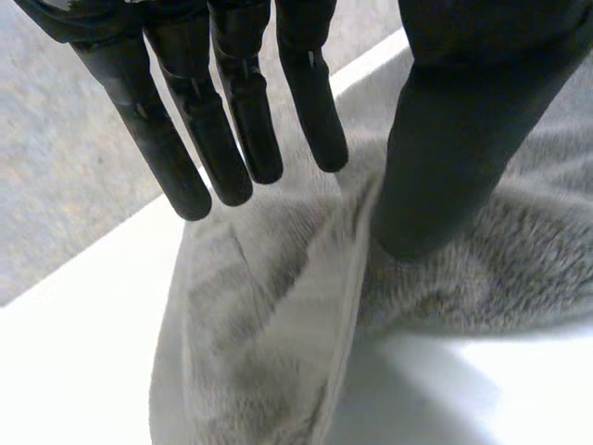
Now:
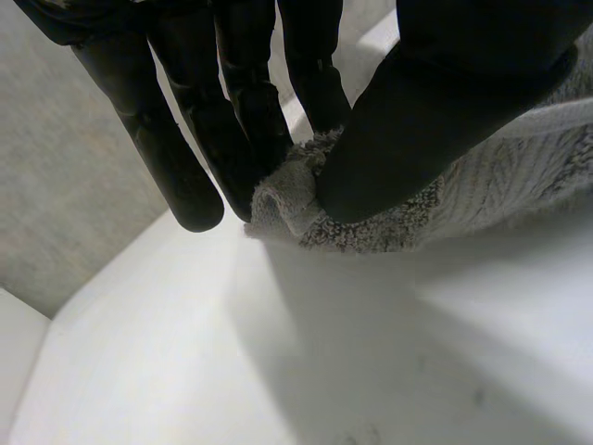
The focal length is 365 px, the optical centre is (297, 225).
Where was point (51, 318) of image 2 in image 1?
out of view
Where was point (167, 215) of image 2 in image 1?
[87, 253]
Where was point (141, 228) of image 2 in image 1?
[57, 264]
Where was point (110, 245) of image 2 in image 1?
[18, 280]
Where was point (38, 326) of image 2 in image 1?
out of view
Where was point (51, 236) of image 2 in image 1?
out of view
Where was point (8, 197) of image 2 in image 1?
out of view
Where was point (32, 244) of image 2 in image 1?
out of view
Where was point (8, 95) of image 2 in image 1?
out of view
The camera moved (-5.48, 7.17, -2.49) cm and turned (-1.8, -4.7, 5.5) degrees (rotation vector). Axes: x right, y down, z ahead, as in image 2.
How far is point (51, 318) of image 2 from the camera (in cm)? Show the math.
In image 1: out of view, so can't triangulate
Estimated depth ~ 58.1 cm
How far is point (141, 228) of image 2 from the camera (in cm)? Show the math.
In image 1: (57, 264)
Lens distortion: small
Corrected for the turn = (57, 264) rotated by (1.8, 4.7, -5.5) degrees = (102, 271)
Disparity in y = 271 - 228 = 43 px
Pixels from centre = 271 - 225 = 46 px
Depth = (focal length * move down - pixels from centre * move ahead) / disparity = (365 * 7.17 - 46 * (-2.49)) / 43 = (2617.05 - (-114.54)) / 43 = 2731.59 / 43 = 63.5 cm
